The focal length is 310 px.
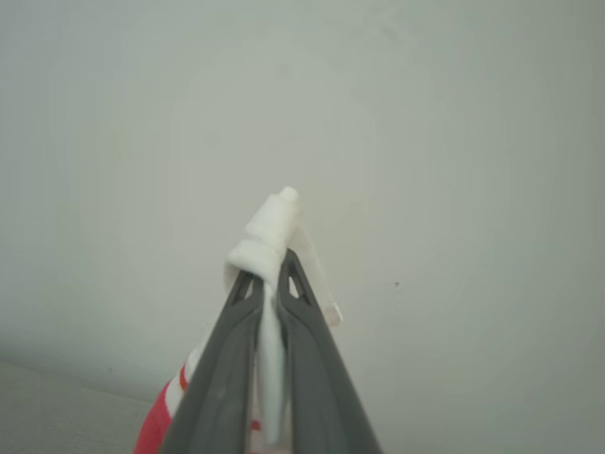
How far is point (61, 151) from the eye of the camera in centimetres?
42.7

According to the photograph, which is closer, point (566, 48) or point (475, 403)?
point (566, 48)

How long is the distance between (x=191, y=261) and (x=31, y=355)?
354 millimetres

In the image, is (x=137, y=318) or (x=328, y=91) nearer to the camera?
(x=328, y=91)

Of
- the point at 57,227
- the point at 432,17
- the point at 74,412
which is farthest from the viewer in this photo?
the point at 57,227

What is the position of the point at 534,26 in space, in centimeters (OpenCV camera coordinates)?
(28.4, -24.5, 40.1)

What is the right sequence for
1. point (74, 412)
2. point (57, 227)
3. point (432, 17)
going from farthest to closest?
point (57, 227) > point (432, 17) > point (74, 412)

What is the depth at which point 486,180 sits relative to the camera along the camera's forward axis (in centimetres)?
43.1

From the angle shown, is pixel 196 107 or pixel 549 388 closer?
pixel 196 107

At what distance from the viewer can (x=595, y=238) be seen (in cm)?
44.3

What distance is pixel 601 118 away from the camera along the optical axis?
1.370 feet

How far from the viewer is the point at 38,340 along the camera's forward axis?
0.481m

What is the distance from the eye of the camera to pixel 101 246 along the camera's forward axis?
0.450m

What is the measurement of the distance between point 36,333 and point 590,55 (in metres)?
0.907

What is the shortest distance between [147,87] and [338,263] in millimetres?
356

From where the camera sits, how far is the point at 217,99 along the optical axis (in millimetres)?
416

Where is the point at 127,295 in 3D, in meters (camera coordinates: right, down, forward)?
(-0.276, 0.108, 0.464)

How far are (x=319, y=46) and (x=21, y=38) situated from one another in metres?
0.407

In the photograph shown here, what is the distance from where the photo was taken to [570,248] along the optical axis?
0.445 metres

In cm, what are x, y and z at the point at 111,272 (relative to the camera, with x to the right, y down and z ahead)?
(-29.7, 7.0, 45.8)

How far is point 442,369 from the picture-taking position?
1.568ft

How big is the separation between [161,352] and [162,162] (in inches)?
11.93

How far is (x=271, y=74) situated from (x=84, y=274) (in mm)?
407
